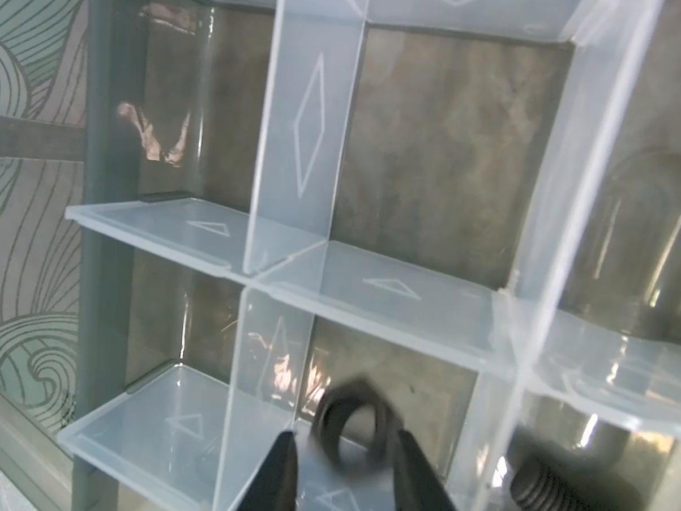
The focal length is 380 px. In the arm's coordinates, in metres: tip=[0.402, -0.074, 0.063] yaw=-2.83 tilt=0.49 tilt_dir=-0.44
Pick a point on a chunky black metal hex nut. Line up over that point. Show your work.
Chunky black metal hex nut: at (354, 395)
Going straight down, the gripper lands at: (396, 353)
Error right in the image ≈ -0.016 m
Error up in the image ≈ -0.018 m
Image right, in the arm's axes = (cos(yaw), sin(yaw)) = (cos(-2.83), sin(-2.83)) = (-0.952, -0.307)
Image up, in the arm's axes = (-sin(yaw), cos(yaw)) = (0.307, -0.952)
Move = error right × image right + error up × image up = -0.016 × (-0.952, -0.307) + (-0.018) × (0.307, -0.952) = (0.010, 0.022) m
Goal = tip + move = (0.402, -0.074) + (0.010, 0.022) = (0.412, -0.052) m
Length of the move = √(0.010² + 0.022²) = 0.024 m
Lined up already (within 0.02 m)? 0.024 ≥ 0.02, so no
